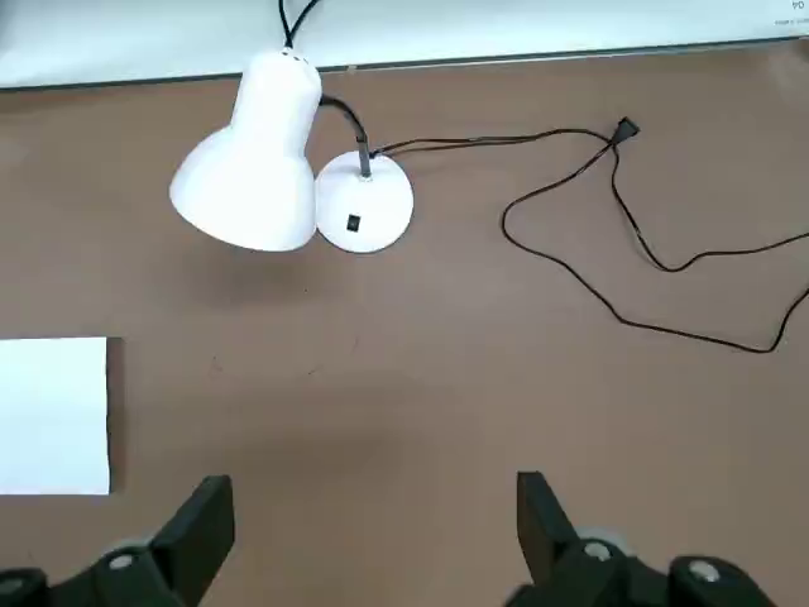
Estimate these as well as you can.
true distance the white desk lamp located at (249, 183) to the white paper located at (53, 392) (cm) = 53
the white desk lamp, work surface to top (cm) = 36
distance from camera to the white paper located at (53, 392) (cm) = 66
